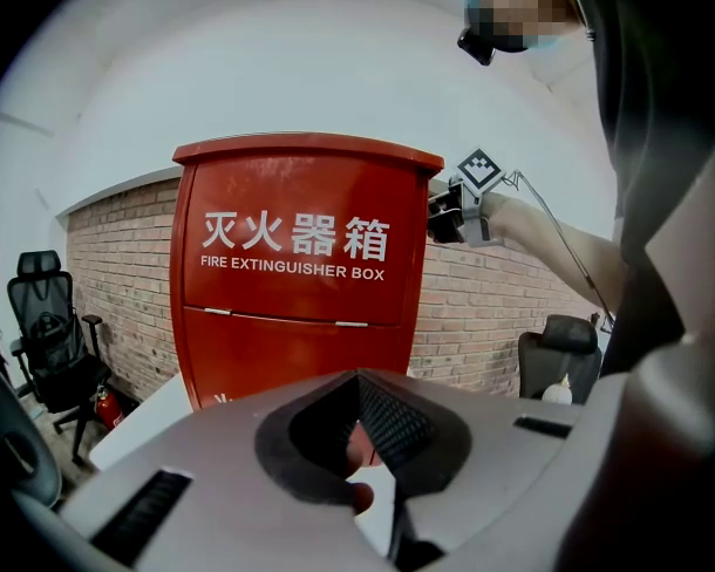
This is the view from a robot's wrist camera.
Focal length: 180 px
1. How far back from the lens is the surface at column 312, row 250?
About 186 millimeters.
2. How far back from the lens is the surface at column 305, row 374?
About 208 millimeters.
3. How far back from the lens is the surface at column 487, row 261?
About 686 millimeters.
